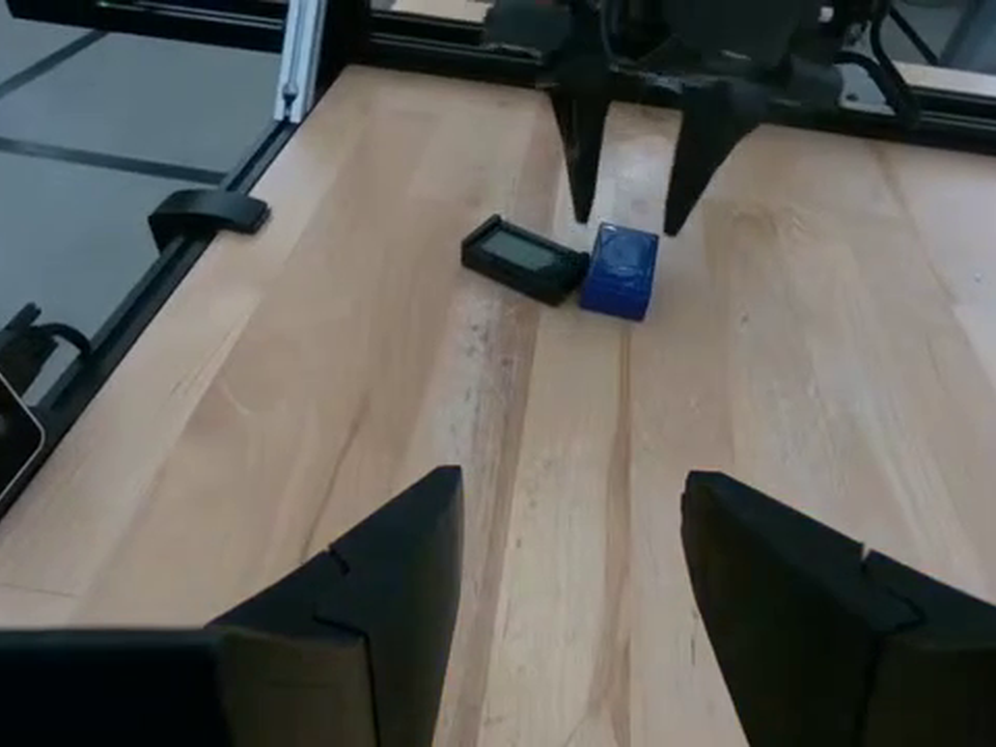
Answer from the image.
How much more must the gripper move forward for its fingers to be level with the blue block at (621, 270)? about 25.2 cm
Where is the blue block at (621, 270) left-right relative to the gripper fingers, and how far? right: 4.9 cm
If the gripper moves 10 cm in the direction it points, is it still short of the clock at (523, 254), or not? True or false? true
